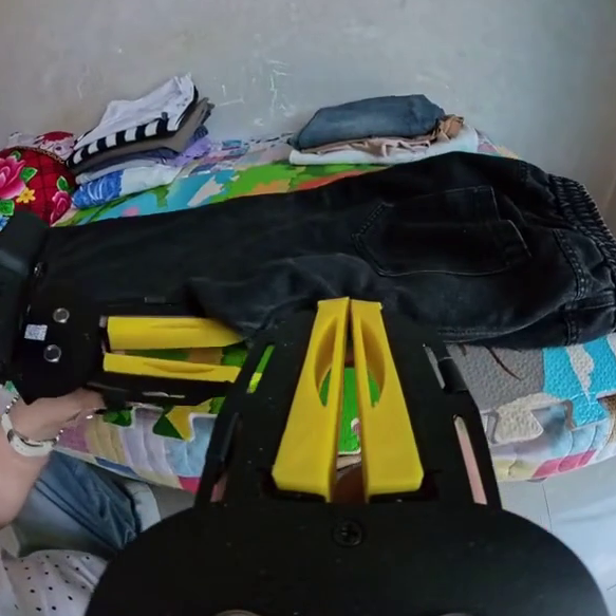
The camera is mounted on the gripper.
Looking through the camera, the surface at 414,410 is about 0.070 metres away.
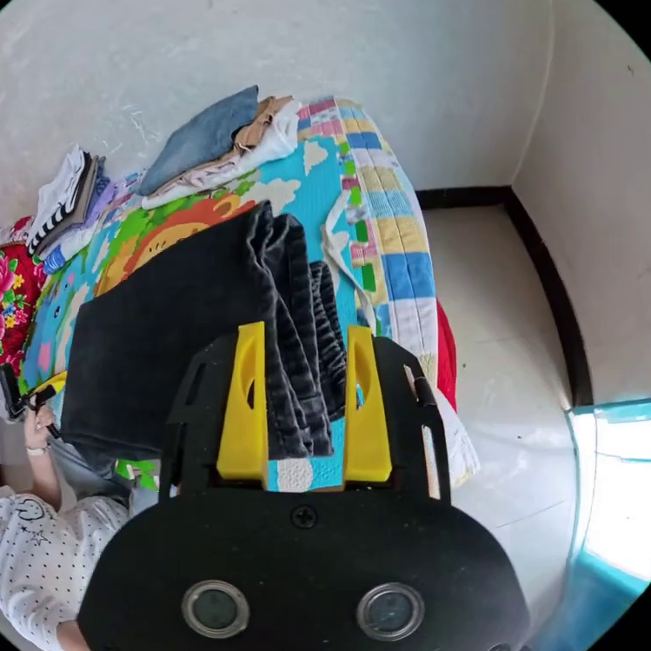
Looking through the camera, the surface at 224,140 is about 0.440 metres away.
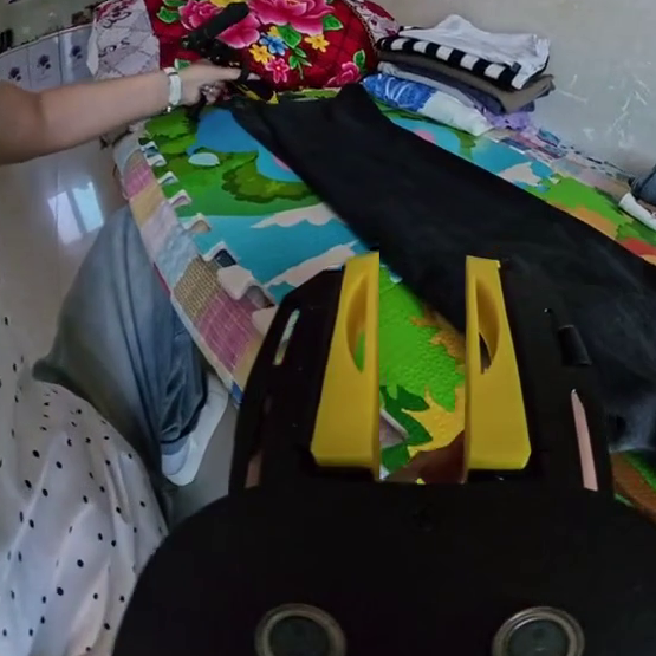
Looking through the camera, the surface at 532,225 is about 0.379 metres away.
